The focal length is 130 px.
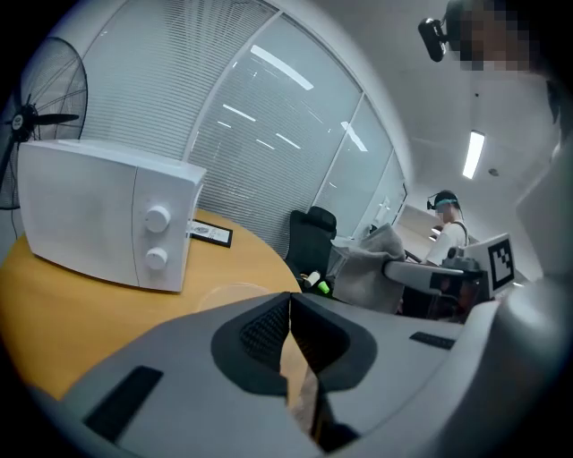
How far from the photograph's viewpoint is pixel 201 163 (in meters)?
0.702

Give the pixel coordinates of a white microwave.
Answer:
(89, 224)

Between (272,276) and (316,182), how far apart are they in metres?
0.975

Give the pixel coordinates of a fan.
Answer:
(24, 119)

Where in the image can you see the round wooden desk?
(54, 309)

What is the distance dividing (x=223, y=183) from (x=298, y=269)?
864 mm

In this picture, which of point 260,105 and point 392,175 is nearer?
point 260,105

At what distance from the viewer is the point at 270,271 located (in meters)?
0.497

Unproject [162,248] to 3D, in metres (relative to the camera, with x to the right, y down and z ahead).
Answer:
(-0.217, 0.034, 0.185)

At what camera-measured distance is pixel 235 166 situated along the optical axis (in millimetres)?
812

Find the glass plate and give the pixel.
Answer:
[234,292]

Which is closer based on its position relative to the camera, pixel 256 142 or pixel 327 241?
pixel 256 142

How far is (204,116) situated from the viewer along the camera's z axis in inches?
22.58

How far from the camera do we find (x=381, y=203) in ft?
6.516

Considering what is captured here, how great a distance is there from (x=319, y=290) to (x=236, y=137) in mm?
1242

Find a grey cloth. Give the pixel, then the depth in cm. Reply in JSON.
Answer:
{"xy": [362, 273], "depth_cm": 17.7}

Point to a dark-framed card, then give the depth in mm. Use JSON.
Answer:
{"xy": [209, 235], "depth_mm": 505}

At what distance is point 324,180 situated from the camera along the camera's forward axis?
120.3 cm

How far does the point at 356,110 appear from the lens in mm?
1004

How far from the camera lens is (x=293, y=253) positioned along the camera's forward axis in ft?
3.556

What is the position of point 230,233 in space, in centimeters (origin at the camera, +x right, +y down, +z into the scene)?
(-26.3, 2.5, 59.8)

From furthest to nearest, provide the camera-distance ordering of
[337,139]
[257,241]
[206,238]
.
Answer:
[337,139]
[257,241]
[206,238]

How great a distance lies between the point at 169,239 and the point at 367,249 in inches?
12.50
